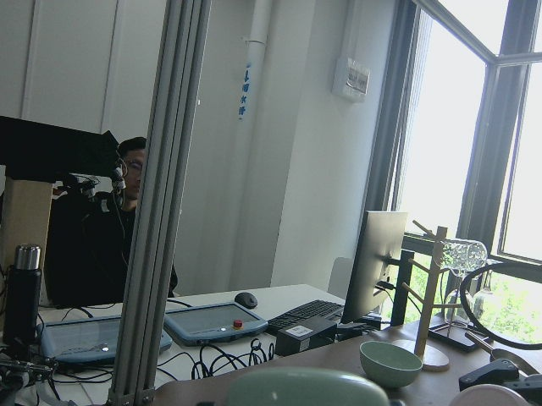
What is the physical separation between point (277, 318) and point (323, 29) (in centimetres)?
218.3

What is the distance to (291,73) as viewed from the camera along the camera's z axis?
8.962ft

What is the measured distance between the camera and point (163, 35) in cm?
54.5

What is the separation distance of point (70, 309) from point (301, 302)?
33.15 inches

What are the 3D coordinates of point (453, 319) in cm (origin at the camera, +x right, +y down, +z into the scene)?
(62.5, 39.2, 135.0)

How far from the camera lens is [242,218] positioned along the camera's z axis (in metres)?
2.916

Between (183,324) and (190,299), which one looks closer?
(183,324)

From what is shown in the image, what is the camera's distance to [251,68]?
2.855 metres

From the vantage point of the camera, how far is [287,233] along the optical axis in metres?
2.784

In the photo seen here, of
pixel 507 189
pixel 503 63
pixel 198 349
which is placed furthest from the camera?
pixel 507 189

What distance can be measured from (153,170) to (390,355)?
72.1cm

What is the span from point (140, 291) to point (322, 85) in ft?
8.120

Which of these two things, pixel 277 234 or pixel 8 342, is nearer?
pixel 8 342

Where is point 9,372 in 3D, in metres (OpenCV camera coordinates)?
(-0.486, 0.311, 0.726)

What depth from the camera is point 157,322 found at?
0.626m

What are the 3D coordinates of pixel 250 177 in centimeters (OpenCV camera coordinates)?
(-15.5, -20.6, 288.7)

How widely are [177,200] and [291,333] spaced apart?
0.637m

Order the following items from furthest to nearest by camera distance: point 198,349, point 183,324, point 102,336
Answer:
point 183,324 > point 198,349 > point 102,336

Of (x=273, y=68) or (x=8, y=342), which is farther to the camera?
(x=273, y=68)

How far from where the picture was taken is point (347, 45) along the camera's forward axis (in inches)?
112.57

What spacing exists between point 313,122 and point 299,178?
41.2 cm

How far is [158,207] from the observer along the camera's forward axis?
1.968 ft

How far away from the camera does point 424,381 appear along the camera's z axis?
0.935 meters
